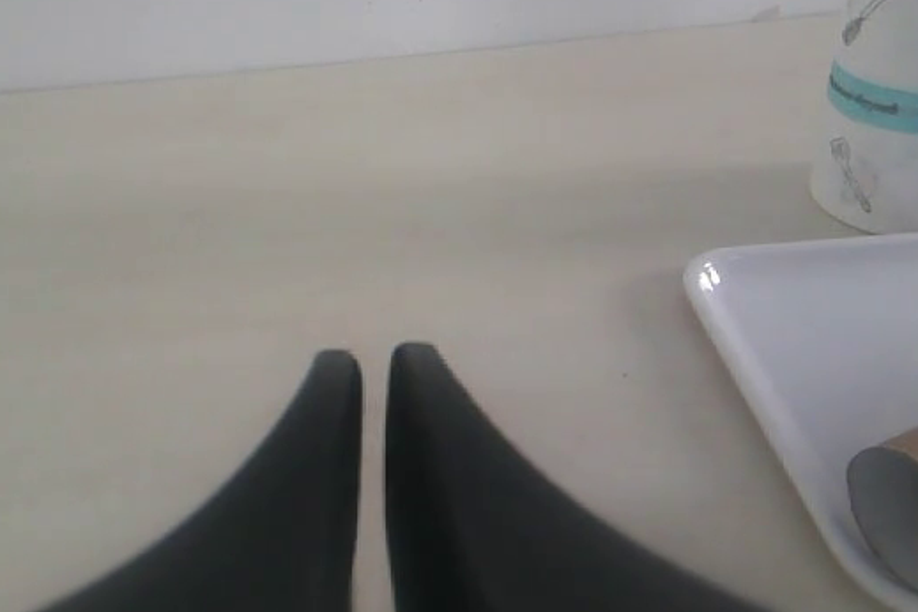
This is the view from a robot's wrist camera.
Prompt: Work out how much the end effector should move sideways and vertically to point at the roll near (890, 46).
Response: Right 232 mm, then up 4 mm

